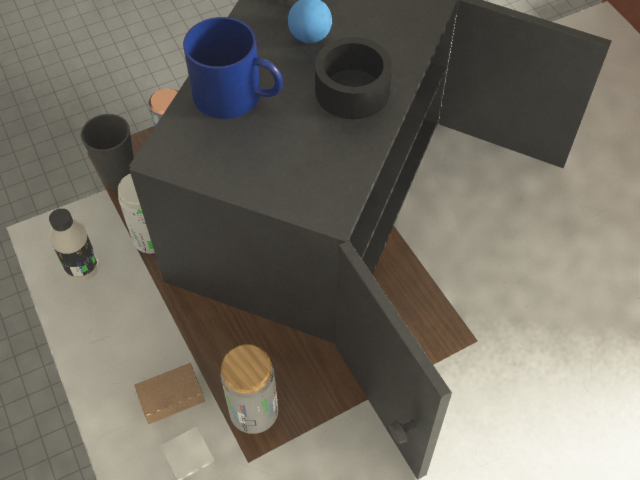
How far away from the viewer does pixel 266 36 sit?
118.2 cm

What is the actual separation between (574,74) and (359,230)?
389mm

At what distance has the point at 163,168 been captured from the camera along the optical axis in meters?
1.057

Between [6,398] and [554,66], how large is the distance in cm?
150.9

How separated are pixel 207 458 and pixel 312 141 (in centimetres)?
43.4

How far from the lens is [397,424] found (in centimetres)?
100.5

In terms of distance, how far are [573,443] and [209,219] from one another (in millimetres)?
563

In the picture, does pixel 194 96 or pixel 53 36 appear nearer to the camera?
pixel 194 96

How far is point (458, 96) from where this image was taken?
1373 millimetres

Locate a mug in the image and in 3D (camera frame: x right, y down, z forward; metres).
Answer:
(228,82), at (-0.111, -0.191, 1.047)

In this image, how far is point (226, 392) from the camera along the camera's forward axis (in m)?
1.063

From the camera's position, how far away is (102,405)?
117.7 centimetres

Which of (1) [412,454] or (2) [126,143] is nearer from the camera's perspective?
(1) [412,454]

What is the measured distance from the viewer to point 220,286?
1221mm

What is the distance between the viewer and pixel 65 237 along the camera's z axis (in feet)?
3.929

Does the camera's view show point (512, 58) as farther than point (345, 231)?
Yes

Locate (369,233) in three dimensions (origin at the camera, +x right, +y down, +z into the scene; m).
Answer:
(0.067, -0.009, 1.160)

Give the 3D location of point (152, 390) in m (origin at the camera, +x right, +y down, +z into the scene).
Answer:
(-0.225, 0.202, 1.157)

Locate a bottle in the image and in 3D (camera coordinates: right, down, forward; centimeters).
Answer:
[72,246], at (-34.6, 0.9, 120.8)
